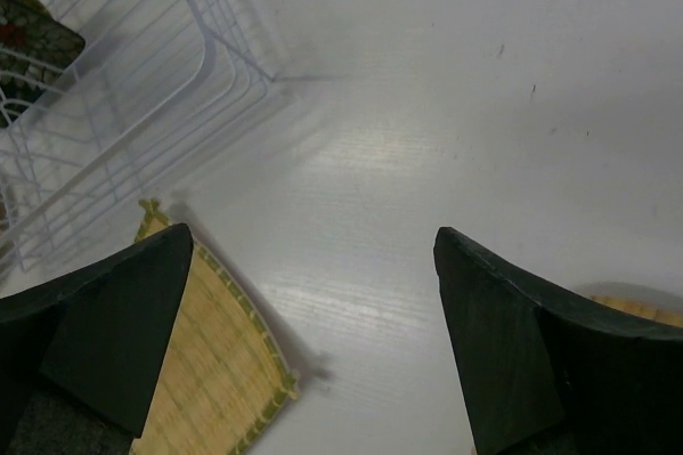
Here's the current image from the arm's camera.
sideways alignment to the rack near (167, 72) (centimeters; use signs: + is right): -15.4
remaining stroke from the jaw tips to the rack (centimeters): 27.8
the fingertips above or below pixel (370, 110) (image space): below
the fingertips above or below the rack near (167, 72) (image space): below
